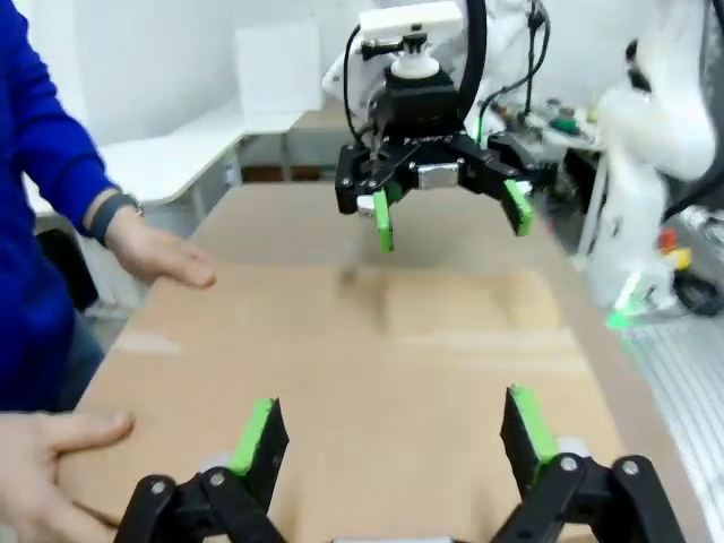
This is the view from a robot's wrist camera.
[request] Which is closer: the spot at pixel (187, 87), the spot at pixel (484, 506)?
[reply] the spot at pixel (484, 506)
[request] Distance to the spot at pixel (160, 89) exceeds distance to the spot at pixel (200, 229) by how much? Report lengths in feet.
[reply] 3.7 feet
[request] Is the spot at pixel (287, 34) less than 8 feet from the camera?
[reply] yes
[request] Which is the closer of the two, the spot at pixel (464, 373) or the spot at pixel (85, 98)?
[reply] the spot at pixel (464, 373)
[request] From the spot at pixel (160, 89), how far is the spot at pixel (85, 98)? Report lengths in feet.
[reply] 1.9 feet
